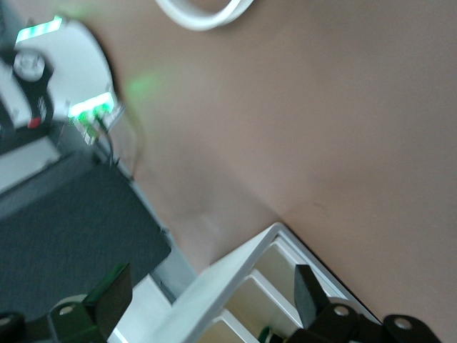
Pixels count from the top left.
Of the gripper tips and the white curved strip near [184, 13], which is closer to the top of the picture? The white curved strip near [184, 13].
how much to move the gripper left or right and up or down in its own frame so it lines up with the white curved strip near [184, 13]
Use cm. Left: 4.1 cm, up: 22.8 cm.
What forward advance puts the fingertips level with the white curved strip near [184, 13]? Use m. About 0.163 m.
